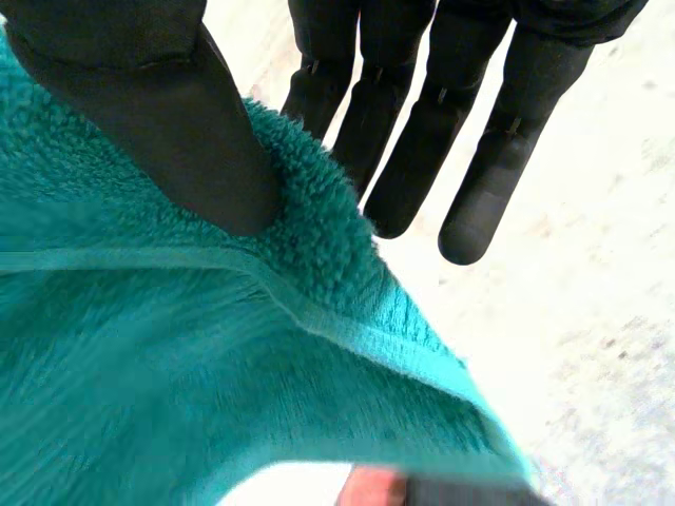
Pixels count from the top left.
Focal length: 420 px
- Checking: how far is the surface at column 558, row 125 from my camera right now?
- That's 50.7 cm.
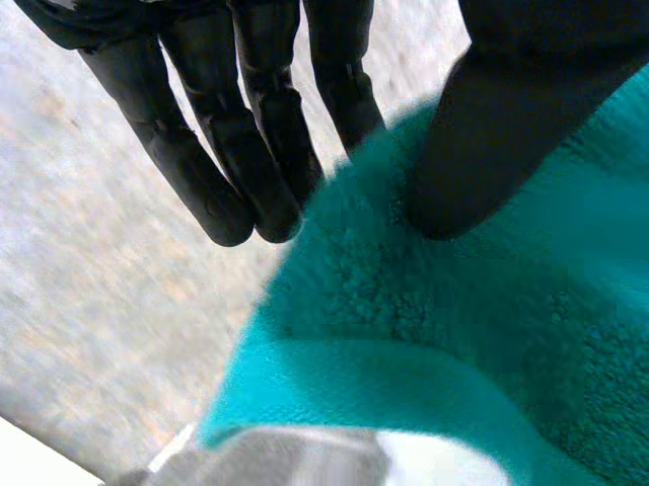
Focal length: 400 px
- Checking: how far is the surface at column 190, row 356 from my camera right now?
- That's 55.9 cm.
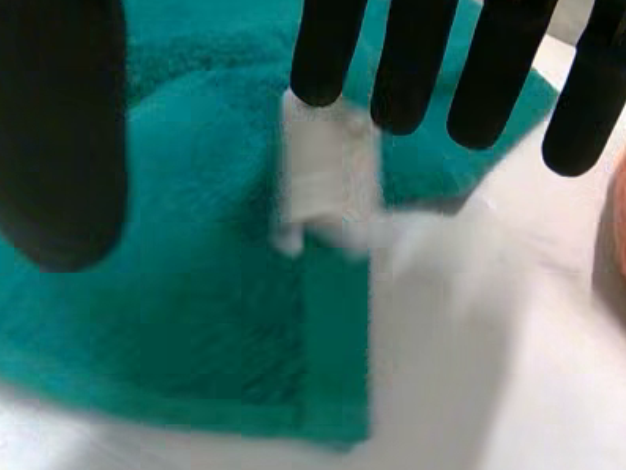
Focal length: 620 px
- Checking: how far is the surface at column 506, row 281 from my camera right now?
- That's 22.1 cm.
